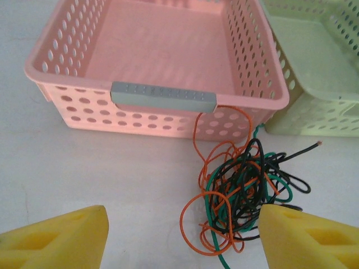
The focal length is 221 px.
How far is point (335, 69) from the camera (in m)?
0.35
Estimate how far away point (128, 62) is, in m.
0.29
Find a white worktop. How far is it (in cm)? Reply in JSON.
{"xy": [84, 168], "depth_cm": 21.0}
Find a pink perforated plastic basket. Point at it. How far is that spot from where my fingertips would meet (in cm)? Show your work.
Where the fingertips would meet: pixel (183, 216), depth ≈ 9.4 cm
Pink perforated plastic basket: pixel (72, 104), depth ≈ 18.8 cm
Ahead = object depth − fingertip depth = 18.8 − 9.4 = 9.4 cm
Right of the fingertips ≈ -9.3 cm
Down from the fingertips ≈ -6.1 cm
Total distance = √(ahead² + right² + down²) = √(9.4² + (-9.3)² + (-6.1)²) = 14.6 cm
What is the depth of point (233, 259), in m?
0.19
